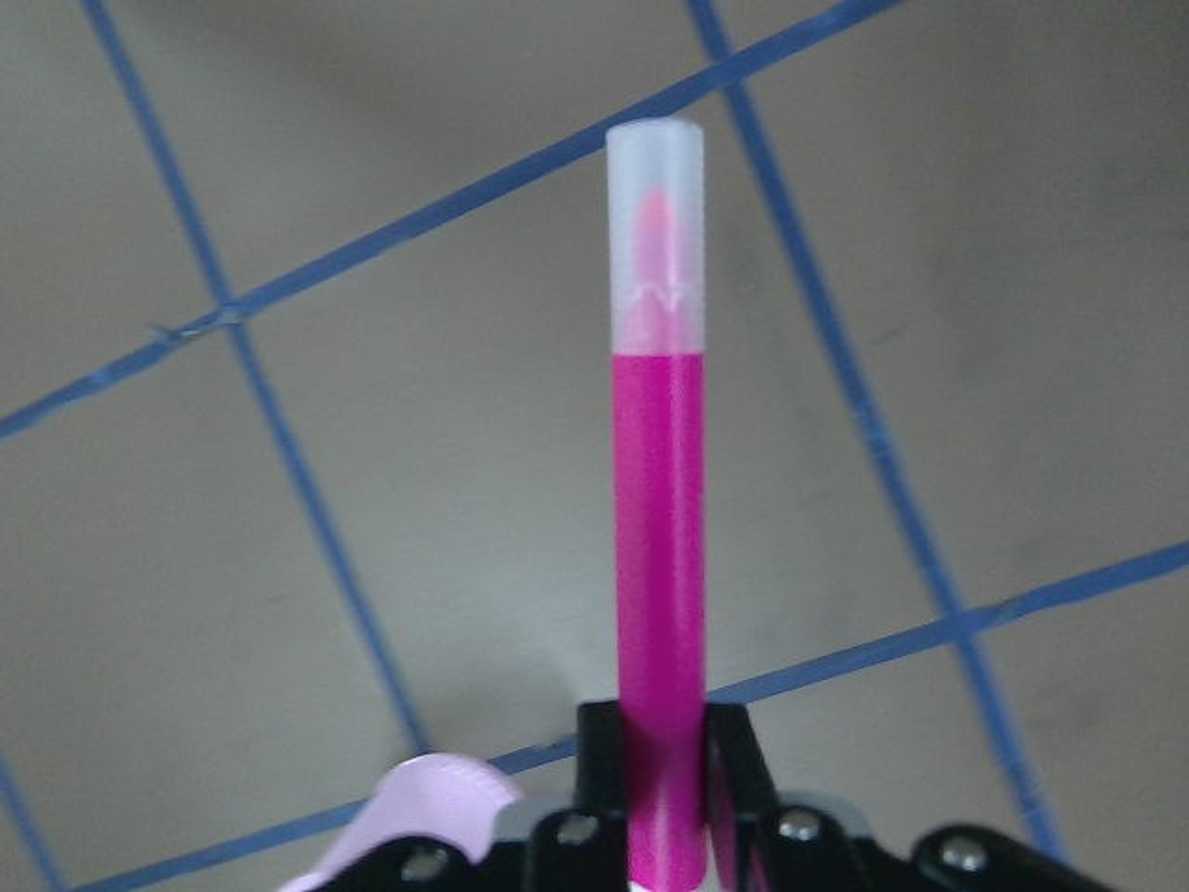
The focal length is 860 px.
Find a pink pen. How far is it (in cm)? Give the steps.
Location: (654, 157)
Edges: (616, 506), (701, 505)
Size in the image = sqrt((701 - 616)**2 + (506 - 505)**2) = 85 px
True size ~ 1.4 cm
Distance = focal length * true size / size in the image = 860 * 1.4 / 85 = 14.2 cm
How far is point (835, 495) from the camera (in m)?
0.352
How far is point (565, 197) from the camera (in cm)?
35.7
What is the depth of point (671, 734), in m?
0.141
